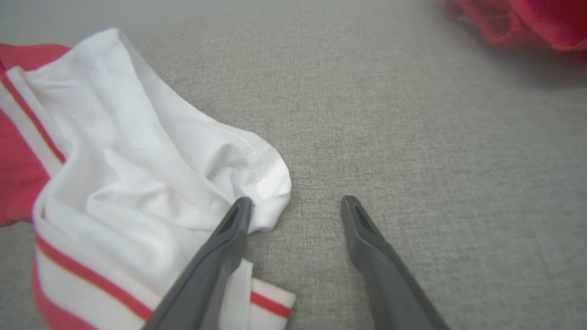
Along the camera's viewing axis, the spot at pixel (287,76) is 14.8 cm out.
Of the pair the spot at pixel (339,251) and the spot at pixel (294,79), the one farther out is the spot at pixel (294,79).
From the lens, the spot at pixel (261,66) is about 16.0 cm away.
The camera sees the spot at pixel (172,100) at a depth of 11.0 cm.
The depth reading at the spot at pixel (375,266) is 7.0 cm.
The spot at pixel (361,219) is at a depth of 8.7 cm.
